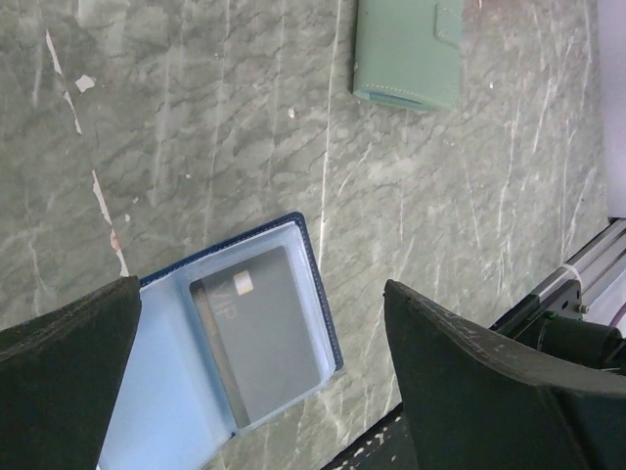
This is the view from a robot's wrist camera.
Q: Which one is more in the foreground, pixel (322, 23) or pixel (22, 33)? Answer in a sentence.
A: I'd say pixel (22, 33).
Q: Depth-wise, which is further back, pixel (531, 394) or pixel (254, 229)? Tell me briefly.
A: Probably pixel (254, 229).
Q: Please determine how far apart pixel (254, 229) and pixel (322, 23) are. [inches] Tell me briefly.
A: approx 5.2 in
Q: Give me the difference in range between pixel (329, 450) and pixel (205, 172), the first being farther. [inches] Tell me briefly.
A: 2.7 in behind.
Q: Camera distance of pixel (68, 338), in inches? Tell me briefly.
A: About 3.7 in.
Q: how far is pixel (329, 450) from pixel (68, 338) in real life
[inches] Answer in a sentence.
A: That's roughly 9.1 in.
